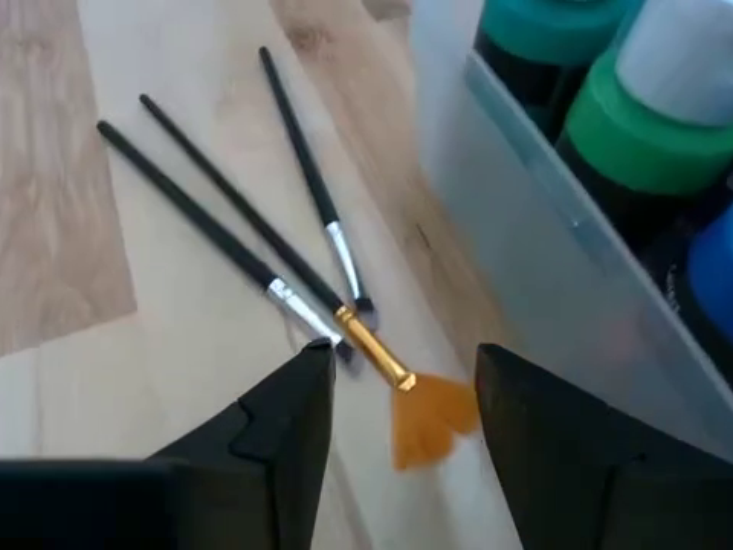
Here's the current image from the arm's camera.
the spot at pixel (692,58) depth value - 9 cm
the spot at pixel (431,405) or the spot at pixel (362,228) in front - The spot at pixel (431,405)
farther of the spot at pixel (574,419) and the spot at pixel (101,342) - The spot at pixel (101,342)
camera depth of the spot at pixel (257,203) - 18 cm
the spot at pixel (692,58) → the spot at pixel (574,419) length - 7 cm
the spot at pixel (101,342)–the fan brush seen at (410,401) distance - 10 cm
measured depth of the fan brush seen at (410,401) - 15 cm
